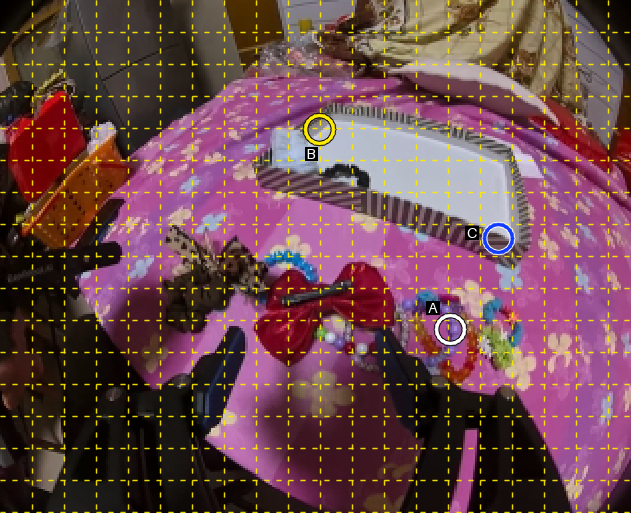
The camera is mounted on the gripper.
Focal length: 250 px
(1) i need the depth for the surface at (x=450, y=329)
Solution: 17.6 centimeters
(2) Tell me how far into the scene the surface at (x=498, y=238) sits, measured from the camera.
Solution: 18.5 centimeters
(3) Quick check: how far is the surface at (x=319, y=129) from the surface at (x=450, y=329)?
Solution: 37.1 centimeters
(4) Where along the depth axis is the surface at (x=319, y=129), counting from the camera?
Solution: 39.5 centimeters
